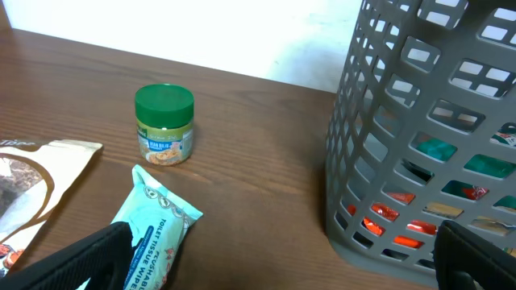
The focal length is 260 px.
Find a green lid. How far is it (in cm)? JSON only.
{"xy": [164, 100], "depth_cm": 29.7}
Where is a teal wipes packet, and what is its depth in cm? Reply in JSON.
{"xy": [160, 216], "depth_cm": 22.4}
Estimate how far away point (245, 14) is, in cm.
52.9
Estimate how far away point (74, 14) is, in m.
0.55
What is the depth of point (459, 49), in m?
0.14
